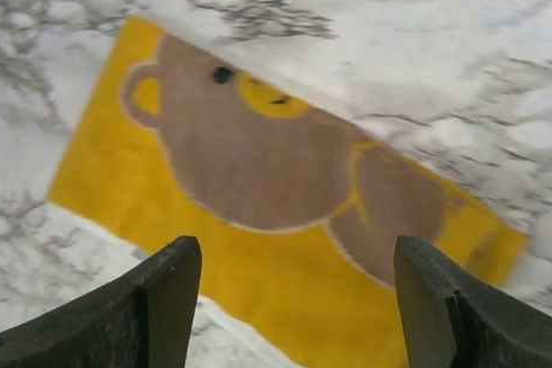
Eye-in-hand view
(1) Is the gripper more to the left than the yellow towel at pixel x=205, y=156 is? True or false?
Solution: False
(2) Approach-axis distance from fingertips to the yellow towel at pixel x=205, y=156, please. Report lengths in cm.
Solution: Still 11.0 cm.
